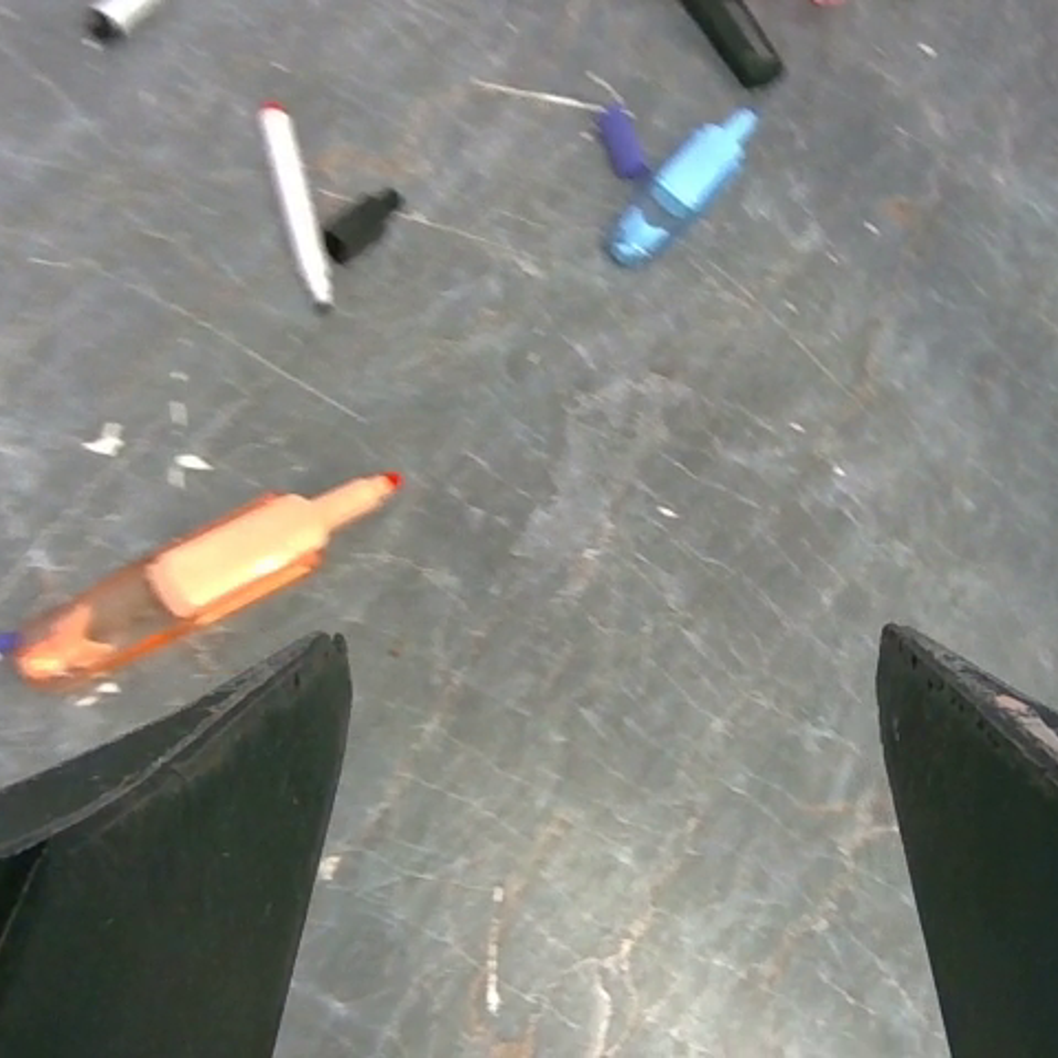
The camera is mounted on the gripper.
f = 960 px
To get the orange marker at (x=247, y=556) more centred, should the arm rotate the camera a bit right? no
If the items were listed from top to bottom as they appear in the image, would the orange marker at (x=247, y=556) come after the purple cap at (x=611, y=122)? yes
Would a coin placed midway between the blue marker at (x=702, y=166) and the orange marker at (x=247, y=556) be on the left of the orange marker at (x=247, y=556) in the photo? no
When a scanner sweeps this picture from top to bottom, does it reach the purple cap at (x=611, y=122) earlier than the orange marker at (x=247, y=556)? yes
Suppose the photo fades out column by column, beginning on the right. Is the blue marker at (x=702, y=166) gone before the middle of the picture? yes
